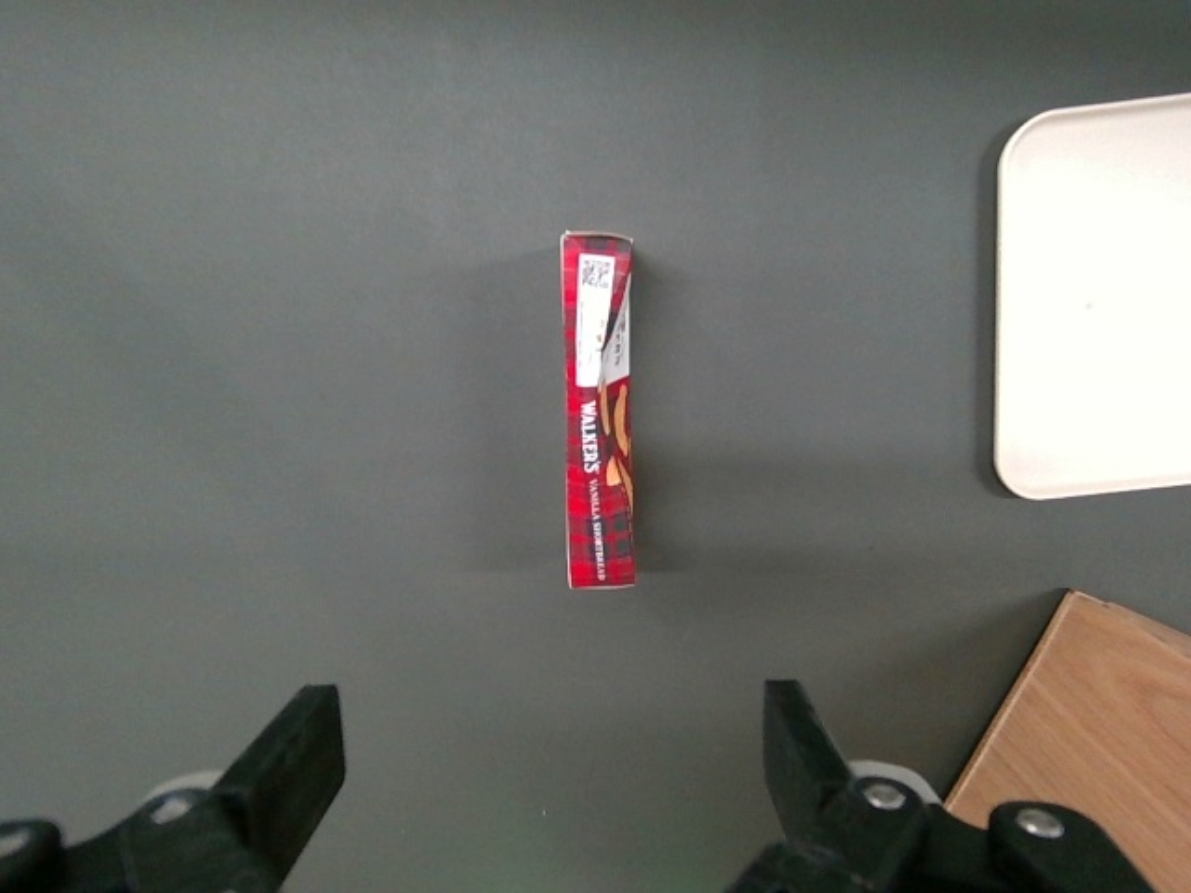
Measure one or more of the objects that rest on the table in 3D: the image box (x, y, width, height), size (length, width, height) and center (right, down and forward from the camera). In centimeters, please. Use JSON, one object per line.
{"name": "red Walkers cookie box", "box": [560, 233, 76, 355], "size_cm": [20.5, 4.1, 11.1], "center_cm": [0.3, -2.7, 46.7]}

